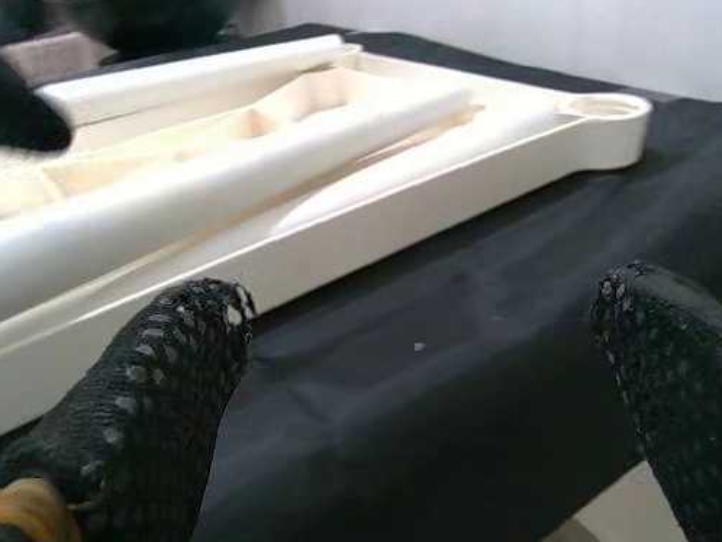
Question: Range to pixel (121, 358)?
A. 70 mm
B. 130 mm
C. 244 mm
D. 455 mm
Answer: A. 70 mm

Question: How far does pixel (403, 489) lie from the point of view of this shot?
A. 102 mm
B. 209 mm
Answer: B. 209 mm

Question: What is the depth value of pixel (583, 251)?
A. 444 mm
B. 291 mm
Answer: B. 291 mm

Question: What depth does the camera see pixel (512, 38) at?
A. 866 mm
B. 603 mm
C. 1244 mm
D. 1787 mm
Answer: B. 603 mm

